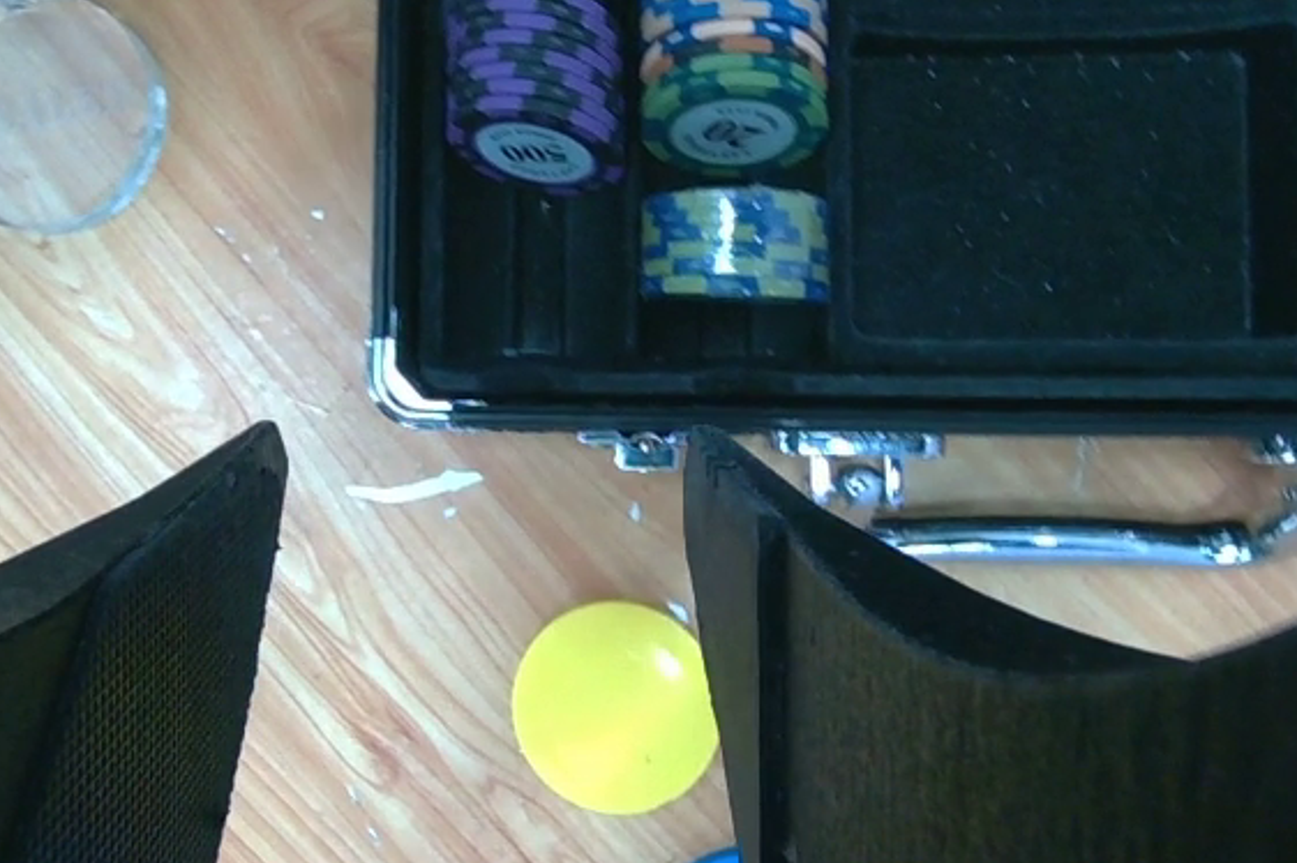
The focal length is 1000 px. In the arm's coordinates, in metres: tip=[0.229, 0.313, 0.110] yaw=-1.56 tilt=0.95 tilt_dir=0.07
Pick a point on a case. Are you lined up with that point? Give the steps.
Case: pixel (1171, 234)
Where the gripper would land if lowered straight down: (522, 437)
Gap right in the image ~ 0.146 m
Gap up in the image ~ 0.045 m
Image right, in the arm's axes = (cos(yaw), sin(yaw)) = (cos(-1.56), sin(-1.56)) = (0.011, -1.000)
Image up, in the arm's axes = (-sin(yaw), cos(yaw)) = (1.000, 0.011)
Move = gap right * image right + gap up * image up = 0.146 * (0.011, -1.000) + 0.045 * (1.000, 0.011) = (0.047, -0.146) m
Target = tip + move = (0.229, 0.313) + (0.047, -0.146) = (0.276, 0.167) m
Distance to move = sqrt(0.047**2 + (-0.146)**2) = 0.153 m
Lined up (within 0.02 m)? 0.153 >= 0.02, so no
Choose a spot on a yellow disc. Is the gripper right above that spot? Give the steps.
Yellow disc: pixel (612, 700)
Where the gripper would land if lowered straight down: (522, 437)
Gap right in the image ~ 0.018 m
Gap up in the image ~ -0.063 m
Image right, in the arm's axes = (cos(yaw), sin(yaw)) = (cos(-1.56), sin(-1.56)) = (0.011, -1.000)
Image up, in the arm's axes = (-sin(yaw), cos(yaw)) = (1.000, 0.011)
Move = gap right * image right + gap up * image up = 0.018 * (0.011, -1.000) + (-0.063) * (1.000, 0.011) = (-0.063, -0.019) m
Target = tip + move = (0.229, 0.313) + (-0.063, -0.019) = (0.166, 0.294) m
Distance to move = sqrt((-0.063)**2 + (-0.019)**2) = 0.066 m
Lined up (within 0.02 m)? 0.066 >= 0.02, so no
